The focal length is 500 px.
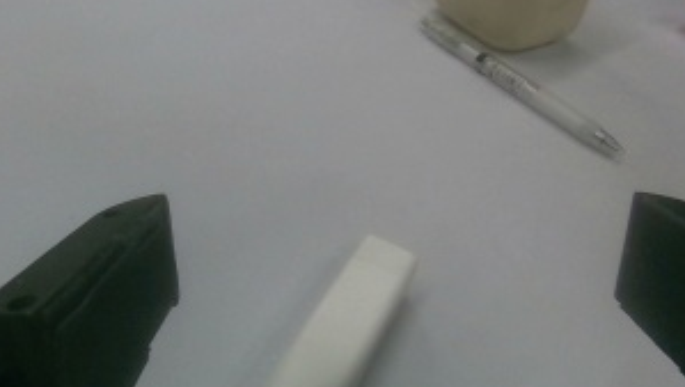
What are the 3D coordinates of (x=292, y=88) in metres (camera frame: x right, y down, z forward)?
(-0.026, -0.055, 0.258)

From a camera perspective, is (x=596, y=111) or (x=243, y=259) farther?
(x=596, y=111)

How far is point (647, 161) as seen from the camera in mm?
252

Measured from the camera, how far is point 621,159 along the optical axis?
252 mm

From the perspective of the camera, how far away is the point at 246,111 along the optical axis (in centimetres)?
24.0

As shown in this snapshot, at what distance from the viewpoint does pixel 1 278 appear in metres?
0.162

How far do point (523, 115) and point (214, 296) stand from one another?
0.623 ft

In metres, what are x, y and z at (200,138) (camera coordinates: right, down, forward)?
(-0.063, -0.025, 0.223)

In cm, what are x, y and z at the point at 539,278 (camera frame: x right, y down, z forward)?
(7.5, 3.2, 18.9)

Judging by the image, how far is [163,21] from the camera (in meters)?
0.290

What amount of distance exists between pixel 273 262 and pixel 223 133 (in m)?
0.075

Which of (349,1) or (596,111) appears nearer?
(596,111)

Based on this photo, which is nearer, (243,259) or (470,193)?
(243,259)

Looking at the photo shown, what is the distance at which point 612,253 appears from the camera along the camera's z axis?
20.4 centimetres

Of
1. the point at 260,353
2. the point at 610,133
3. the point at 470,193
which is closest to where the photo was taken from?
the point at 260,353

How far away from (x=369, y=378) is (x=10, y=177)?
0.511ft

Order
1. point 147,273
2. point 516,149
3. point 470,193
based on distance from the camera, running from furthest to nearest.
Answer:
1. point 516,149
2. point 470,193
3. point 147,273

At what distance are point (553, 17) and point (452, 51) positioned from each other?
2.58 inches

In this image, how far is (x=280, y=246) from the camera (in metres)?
0.186

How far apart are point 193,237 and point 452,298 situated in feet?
0.317

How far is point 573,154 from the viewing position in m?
0.248

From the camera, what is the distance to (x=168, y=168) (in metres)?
0.206
